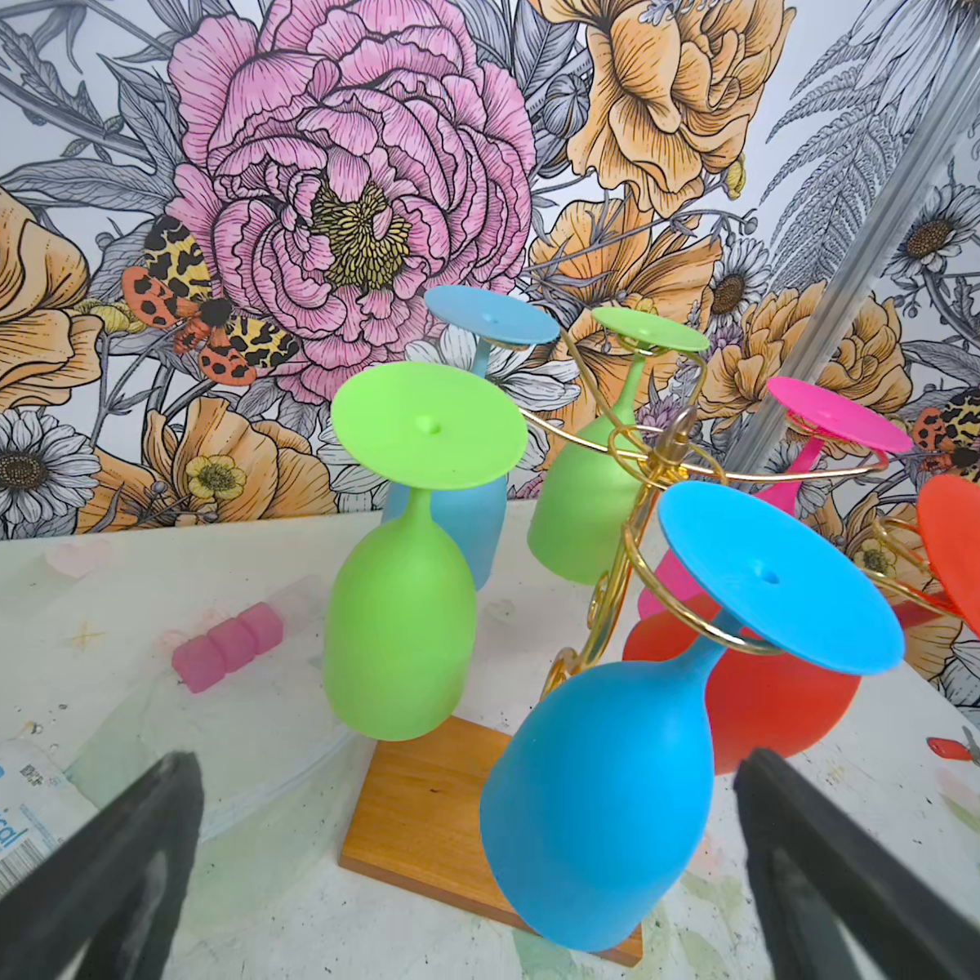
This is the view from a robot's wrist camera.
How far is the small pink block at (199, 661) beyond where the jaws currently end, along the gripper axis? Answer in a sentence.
For the fingertips to be even with the small pink block at (199, 661), the arm must advance 28.4 cm.

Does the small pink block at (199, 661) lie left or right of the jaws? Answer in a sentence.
Aligning the TCP with the small pink block at (199, 661) requires a shift to the left.

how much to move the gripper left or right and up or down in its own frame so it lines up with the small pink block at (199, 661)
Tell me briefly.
It's 23.0 cm to the left and 25.2 cm down.

